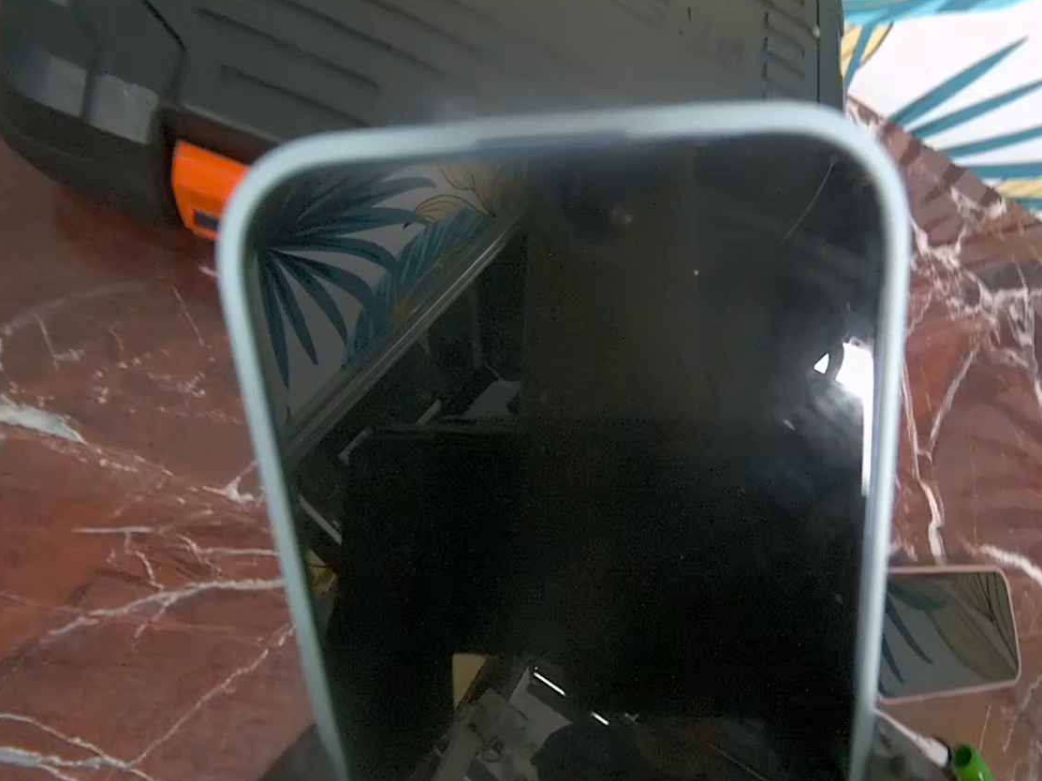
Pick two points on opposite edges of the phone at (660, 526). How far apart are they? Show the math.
Actual size ≈ 7.5 cm
Edges: (273, 529), (888, 525)
Size in pixels = √((888 − 273)² + (529 − 525)²) = 615 px
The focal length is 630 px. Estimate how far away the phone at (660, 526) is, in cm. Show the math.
Depth = focal length × actual size ÷ size in pixels = 630 × 7.5 ÷ 615 = 7.7 cm
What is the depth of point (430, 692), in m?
0.083
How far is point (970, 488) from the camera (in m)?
0.482
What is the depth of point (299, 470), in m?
0.075
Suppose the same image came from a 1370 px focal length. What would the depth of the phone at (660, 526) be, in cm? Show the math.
Depth = focal length × actual size ÷ size in pixels = 1370 × 7.5 ÷ 615 = 16.7 cm
